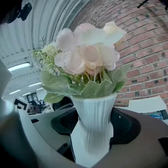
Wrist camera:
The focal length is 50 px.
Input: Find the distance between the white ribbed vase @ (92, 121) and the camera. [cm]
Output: 6.1 centimeters, roughly.
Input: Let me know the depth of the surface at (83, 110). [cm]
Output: It's 6.2 centimeters away.
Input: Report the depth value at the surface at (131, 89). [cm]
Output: About 29.5 centimeters from the camera.
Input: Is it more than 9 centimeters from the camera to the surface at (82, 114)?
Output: no
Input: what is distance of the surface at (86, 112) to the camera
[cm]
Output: I'd say 6.1 centimeters.
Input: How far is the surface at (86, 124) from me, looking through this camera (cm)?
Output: 6.7 centimeters or so.
